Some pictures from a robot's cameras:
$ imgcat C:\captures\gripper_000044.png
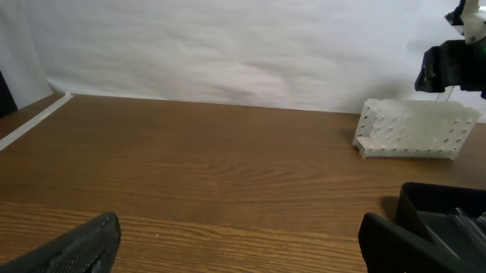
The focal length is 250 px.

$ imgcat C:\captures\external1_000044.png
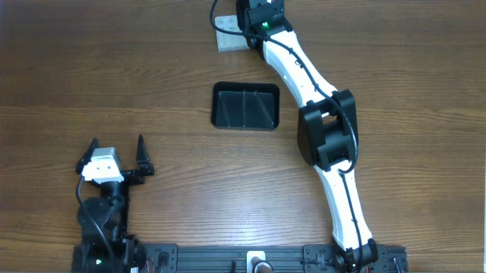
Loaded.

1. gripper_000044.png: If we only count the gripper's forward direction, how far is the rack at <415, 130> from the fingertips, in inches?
13.0in.
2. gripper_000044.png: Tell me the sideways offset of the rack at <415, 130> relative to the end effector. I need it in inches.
11.2in to the right.
